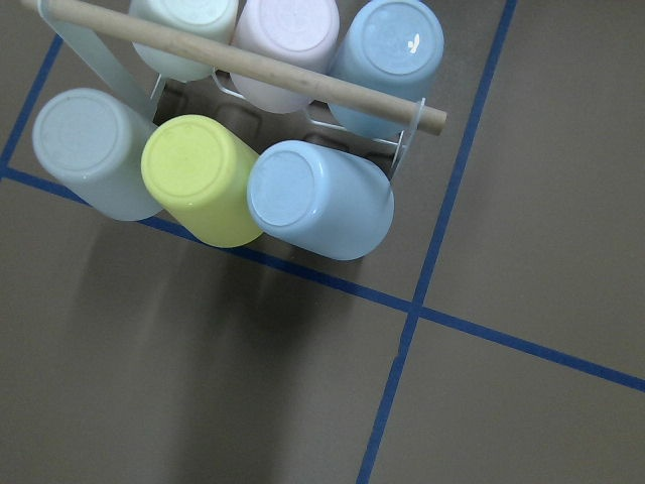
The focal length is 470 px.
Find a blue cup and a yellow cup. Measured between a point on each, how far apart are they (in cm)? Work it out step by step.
Blue cup: pixel (320, 199), depth ~ 25.7 cm
Yellow cup: pixel (196, 163), depth ~ 26.2 cm
Gap in the image plane ~ 7.3 cm
Depth gap = 26.2 - 25.7 = 0.5 cm
Distance = sqrt(gap in the image plane**2 + depth gap**2) = sqrt(7.3**2 + 0.5**2) = 7.3 cm
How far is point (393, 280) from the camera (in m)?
0.416
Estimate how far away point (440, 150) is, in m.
0.431
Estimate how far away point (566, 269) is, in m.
0.417
